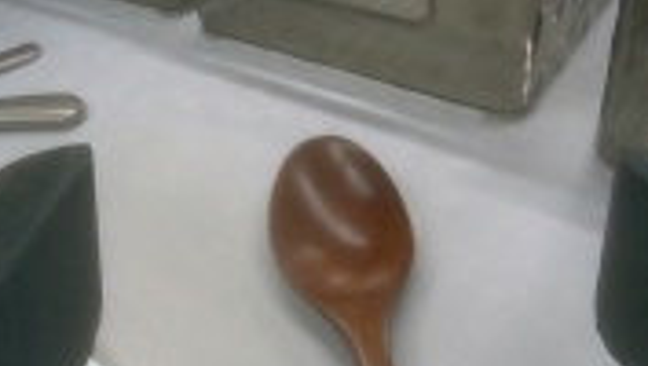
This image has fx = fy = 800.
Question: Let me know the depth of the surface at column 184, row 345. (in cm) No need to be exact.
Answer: 23 cm

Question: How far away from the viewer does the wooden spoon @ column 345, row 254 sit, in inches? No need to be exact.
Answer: 9 in

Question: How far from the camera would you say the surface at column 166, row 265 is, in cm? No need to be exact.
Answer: 25 cm

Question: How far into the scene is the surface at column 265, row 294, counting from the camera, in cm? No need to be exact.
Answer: 24 cm

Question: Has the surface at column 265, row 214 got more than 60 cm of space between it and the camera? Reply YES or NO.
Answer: NO

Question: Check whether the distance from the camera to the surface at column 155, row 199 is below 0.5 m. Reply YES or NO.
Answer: YES

